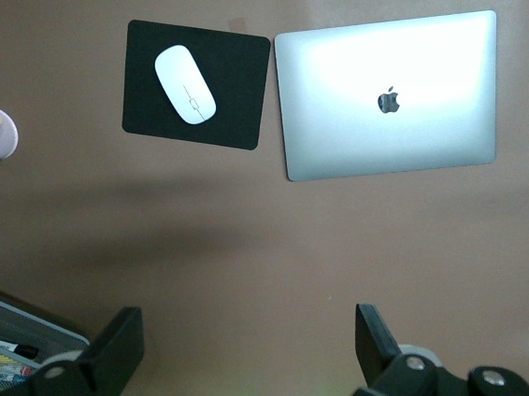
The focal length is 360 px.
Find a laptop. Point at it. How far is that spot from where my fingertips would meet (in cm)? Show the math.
Where the fingertips would meet: at (251, 313), depth ≈ 16.4 cm
Laptop: at (388, 97), depth ≈ 51.4 cm
Ahead = object depth − fingertip depth = 51.4 − 16.4 = 35.0 cm
Right of the fingertips ≈ 17.3 cm
Down from the fingertips ≈ -17.5 cm
Total distance = √(ahead² + right² + down²) = √(35.0² + 17.3² + (-17.5)²) = 42.8 cm
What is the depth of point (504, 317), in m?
0.579
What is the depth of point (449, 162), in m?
0.531
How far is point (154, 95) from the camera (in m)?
0.530
